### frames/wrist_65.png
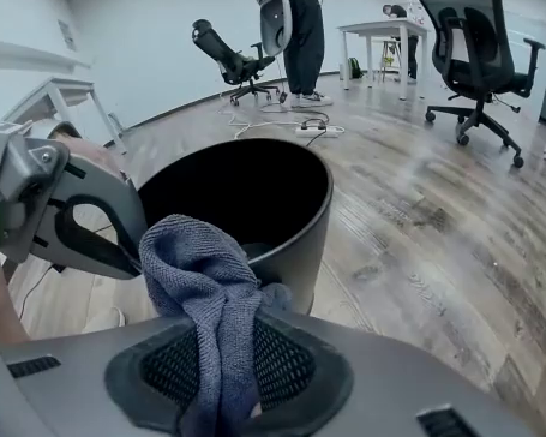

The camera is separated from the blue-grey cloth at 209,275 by 0.08 metres.
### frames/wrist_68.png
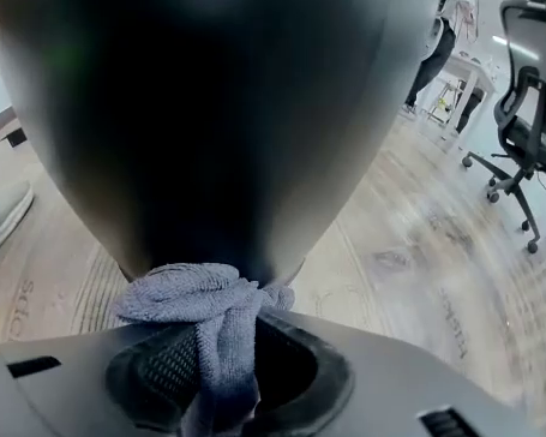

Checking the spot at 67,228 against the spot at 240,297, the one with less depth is the spot at 240,297.
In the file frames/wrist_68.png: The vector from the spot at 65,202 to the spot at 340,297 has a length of 0.37 metres.
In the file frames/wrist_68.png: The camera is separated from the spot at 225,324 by 0.07 metres.
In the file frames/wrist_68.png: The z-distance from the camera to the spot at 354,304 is 0.17 metres.
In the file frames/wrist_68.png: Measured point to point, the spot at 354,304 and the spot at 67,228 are 0.34 metres apart.
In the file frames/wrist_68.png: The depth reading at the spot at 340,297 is 0.17 metres.
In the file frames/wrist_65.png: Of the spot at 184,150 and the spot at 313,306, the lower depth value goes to the spot at 313,306.
